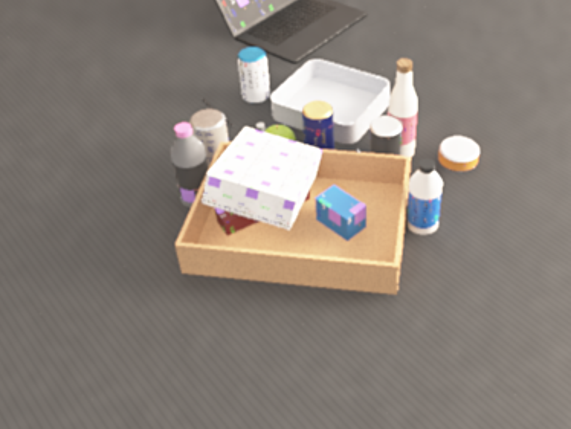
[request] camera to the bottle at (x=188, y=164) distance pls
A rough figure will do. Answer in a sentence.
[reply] In this image, the depth of the bottle at (x=188, y=164) is roughly 1.4 m.
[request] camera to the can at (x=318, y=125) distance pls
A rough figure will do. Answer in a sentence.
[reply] In this image, the depth of the can at (x=318, y=125) is roughly 1.5 m.
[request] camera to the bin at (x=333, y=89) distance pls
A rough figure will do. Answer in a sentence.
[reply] In this image, the depth of the bin at (x=333, y=89) is roughly 1.7 m.
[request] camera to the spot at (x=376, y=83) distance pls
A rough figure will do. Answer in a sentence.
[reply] In this image, the depth of the spot at (x=376, y=83) is roughly 1.7 m.
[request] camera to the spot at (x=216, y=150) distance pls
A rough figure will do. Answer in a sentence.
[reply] In this image, the depth of the spot at (x=216, y=150) is roughly 1.5 m.
